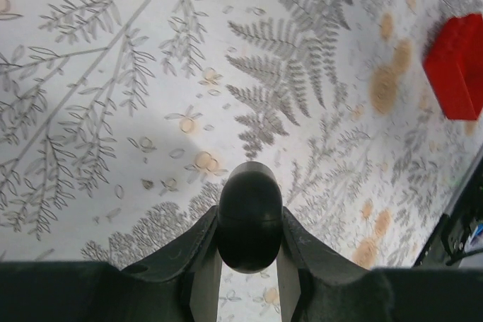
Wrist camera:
How much left-right adjustment before the fingers are lined up with the red box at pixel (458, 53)? [inches] That's 8.0 inches right.
Determine if the end effector, advanced 5 inches along its pointing direction, would still be short of the red box. Yep
